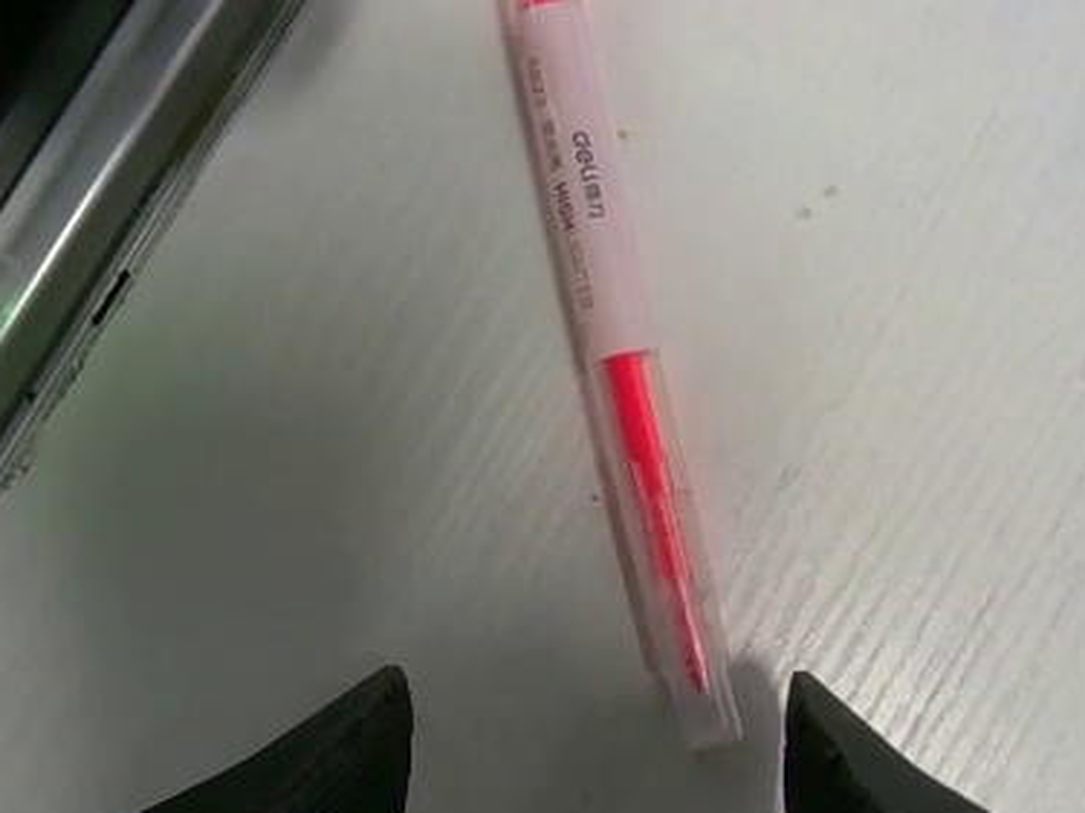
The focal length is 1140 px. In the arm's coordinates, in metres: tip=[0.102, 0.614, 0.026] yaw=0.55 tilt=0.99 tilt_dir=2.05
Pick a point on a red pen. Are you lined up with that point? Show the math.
Red pen: pixel (571, 137)
Spot straight below the gripper: (590, 698)
Error right in the picture ≈ -0.003 m
Error up in the picture ≈ 0.075 m
Picture right, in the arm's axes = (cos(yaw), sin(yaw)) = (cos(0.55), sin(0.55)) = (0.853, 0.523)
Picture up, in the arm's axes = (-sin(yaw), cos(yaw)) = (-0.523, 0.853)
Move = error right · picture right + error up · picture up = -0.003 · (0.853, 0.523) + 0.075 · (-0.523, 0.853) = (-0.042, 0.062) m
New position = tip + move = (0.102, 0.614) + (-0.042, 0.062) = (0.060, 0.676) m
Length of the move = √((-0.042)² + 0.062²) = 0.075 m
Lined up (within 0.02 m)? 0.075 ≥ 0.02, so no
